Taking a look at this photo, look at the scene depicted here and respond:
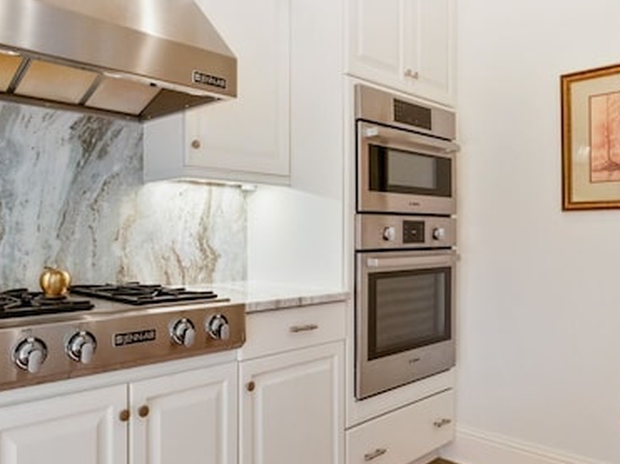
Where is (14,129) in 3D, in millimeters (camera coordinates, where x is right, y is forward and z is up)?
(-1004, 1826, 348)

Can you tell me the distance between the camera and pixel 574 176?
2494mm

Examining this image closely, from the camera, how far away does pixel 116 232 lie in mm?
2098

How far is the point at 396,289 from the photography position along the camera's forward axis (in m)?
2.42

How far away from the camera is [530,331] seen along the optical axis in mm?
2641

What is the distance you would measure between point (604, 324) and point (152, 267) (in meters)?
1.89

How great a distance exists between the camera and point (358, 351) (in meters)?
2.23

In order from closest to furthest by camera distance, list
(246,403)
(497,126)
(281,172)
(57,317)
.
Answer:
(57,317)
(246,403)
(281,172)
(497,126)

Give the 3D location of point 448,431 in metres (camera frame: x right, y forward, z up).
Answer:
(0.67, 2.79, -0.98)

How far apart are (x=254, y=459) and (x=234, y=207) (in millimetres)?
1121

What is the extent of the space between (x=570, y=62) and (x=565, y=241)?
78 cm

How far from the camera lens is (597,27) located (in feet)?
8.01

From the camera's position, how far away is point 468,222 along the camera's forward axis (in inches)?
112

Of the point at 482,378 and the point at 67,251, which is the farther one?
the point at 482,378

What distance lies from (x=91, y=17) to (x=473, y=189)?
198 cm

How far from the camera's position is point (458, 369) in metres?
2.86

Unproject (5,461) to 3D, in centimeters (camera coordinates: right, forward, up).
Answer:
(-71, 125, -54)

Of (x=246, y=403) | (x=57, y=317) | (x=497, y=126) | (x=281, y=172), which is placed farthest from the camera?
(x=497, y=126)

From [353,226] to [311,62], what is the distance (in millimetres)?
702

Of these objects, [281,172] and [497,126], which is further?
[497,126]

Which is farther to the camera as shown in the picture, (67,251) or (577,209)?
(577,209)

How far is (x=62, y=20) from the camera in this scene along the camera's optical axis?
1380 mm

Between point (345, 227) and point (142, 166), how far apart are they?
33.0 inches
